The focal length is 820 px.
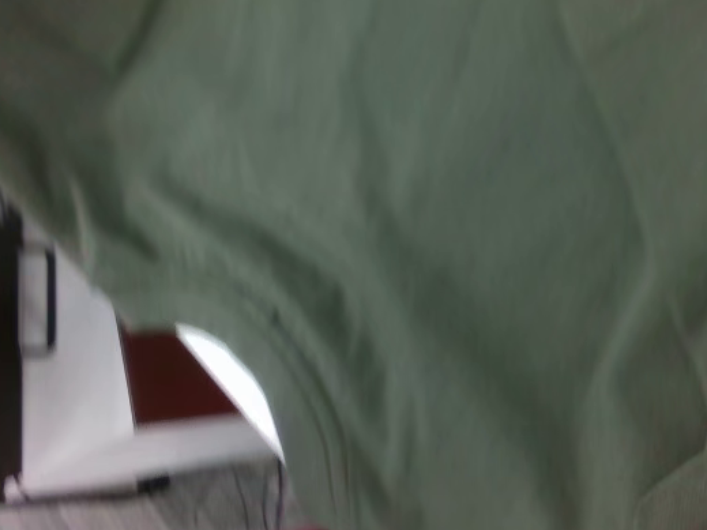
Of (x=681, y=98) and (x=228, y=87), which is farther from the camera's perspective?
(x=228, y=87)

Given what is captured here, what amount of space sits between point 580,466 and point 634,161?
88mm

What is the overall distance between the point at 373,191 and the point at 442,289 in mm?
43

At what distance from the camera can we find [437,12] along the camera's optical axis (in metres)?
0.269

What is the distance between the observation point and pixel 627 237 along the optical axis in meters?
0.235

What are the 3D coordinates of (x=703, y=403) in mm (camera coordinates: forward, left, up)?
(223, -94, -37)

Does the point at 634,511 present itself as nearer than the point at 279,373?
Yes

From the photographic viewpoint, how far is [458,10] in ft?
0.865

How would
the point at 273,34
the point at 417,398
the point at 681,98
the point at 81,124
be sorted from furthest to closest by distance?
1. the point at 81,124
2. the point at 273,34
3. the point at 417,398
4. the point at 681,98

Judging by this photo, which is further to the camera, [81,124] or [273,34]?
[81,124]

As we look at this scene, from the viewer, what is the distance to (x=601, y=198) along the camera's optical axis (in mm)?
238

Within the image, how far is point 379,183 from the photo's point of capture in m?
0.282

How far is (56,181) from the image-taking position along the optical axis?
0.355 metres

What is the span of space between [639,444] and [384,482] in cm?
8.7

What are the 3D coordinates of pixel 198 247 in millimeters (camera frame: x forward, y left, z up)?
(324, 61, 7)

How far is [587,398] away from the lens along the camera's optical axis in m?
0.237

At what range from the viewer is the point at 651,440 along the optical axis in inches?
8.86

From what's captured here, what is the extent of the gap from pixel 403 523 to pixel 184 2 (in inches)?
8.97

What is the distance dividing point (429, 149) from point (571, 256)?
59 mm

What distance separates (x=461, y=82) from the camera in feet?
0.863

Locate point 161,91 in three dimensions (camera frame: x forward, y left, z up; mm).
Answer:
(351, 81, 73)

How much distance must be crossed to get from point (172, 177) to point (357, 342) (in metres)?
0.115

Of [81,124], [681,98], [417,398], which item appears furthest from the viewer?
[81,124]
